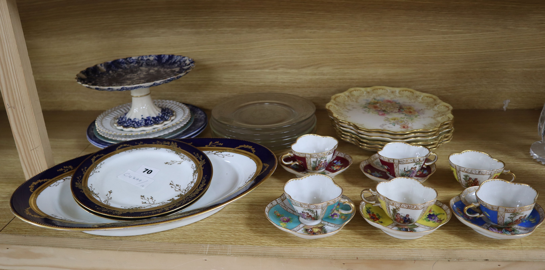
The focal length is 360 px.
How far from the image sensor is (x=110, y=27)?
3.36 feet

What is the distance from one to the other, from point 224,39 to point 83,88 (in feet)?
1.60

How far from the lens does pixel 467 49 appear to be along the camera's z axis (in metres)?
0.97

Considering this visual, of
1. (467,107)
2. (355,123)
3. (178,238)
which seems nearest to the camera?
(178,238)

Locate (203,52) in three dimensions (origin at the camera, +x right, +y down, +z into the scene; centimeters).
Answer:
(-20, -24, 104)

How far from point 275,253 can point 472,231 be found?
334mm

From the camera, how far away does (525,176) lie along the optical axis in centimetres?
75

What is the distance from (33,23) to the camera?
1.03 meters

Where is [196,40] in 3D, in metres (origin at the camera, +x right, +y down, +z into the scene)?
(-0.22, -0.27, 1.02)

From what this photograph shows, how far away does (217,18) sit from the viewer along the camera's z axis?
99 centimetres

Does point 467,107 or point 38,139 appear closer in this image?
point 38,139

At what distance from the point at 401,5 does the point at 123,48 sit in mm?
787

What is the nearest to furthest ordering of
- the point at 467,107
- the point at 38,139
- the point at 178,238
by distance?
the point at 178,238, the point at 38,139, the point at 467,107

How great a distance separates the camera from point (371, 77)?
1.04 meters

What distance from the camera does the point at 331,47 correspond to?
1.00 metres

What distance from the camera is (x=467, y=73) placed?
3.28 ft

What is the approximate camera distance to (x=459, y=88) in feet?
3.35

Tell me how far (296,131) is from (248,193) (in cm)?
23

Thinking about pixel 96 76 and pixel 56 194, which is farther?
pixel 96 76

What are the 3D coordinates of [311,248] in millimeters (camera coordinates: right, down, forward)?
(64, 184, 581)

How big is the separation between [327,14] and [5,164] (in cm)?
90

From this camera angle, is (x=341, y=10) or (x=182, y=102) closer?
(x=341, y=10)

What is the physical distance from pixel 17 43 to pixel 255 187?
1.72ft
